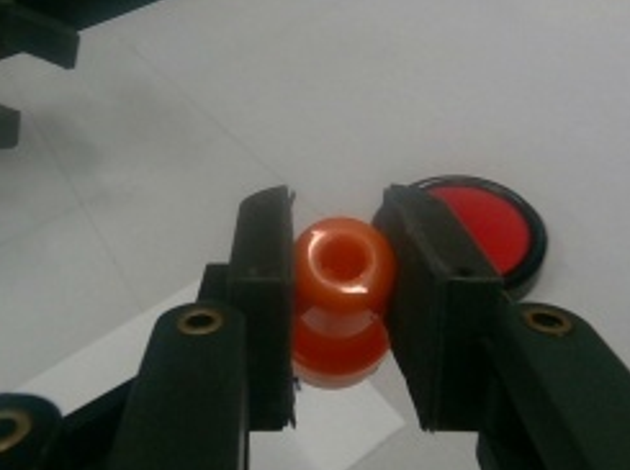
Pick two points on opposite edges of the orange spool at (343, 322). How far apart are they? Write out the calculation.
Real size ≈ 3.0 cm
Opposite edges: (341, 387), (347, 220)
Apparent size = √((347 - 341)² + (387 - 220)²) = 167 px
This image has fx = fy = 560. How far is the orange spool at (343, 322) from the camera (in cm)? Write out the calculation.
Distance from the camera = focal length × real size / apparent size = 560 × 3.0 / 167 = 10.1 cm
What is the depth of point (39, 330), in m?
0.243
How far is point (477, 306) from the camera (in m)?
0.075
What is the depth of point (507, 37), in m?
0.357
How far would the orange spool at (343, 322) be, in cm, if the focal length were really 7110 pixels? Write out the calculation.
Distance from the camera = focal length × real size / apparent size = 7110 × 3.0 / 167 = 127.7 cm
